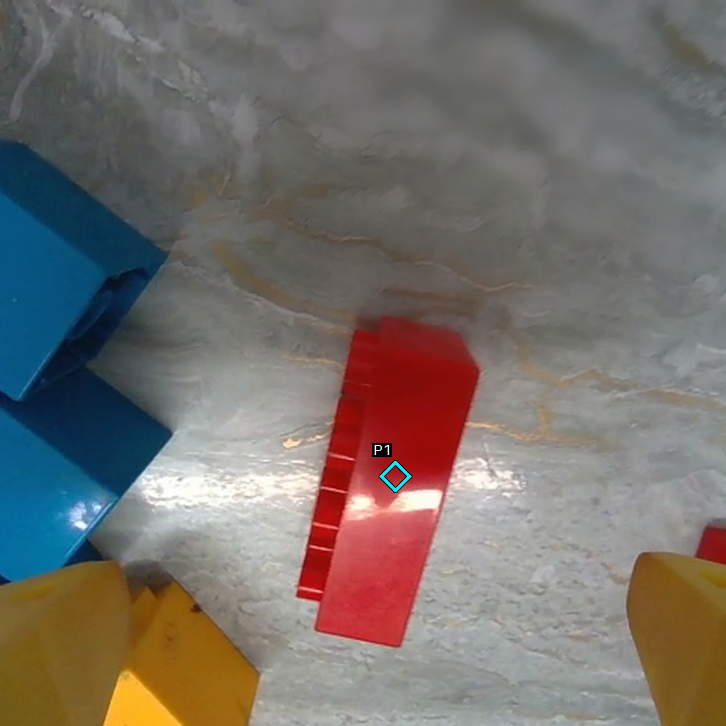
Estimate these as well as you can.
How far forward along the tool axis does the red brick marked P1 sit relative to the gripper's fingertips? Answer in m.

0.024 metres.

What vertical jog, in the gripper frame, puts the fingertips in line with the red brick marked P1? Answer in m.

A correction of 0.004 metres up.

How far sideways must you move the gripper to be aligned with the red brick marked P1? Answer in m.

It comes to 0.003 metres to the right.

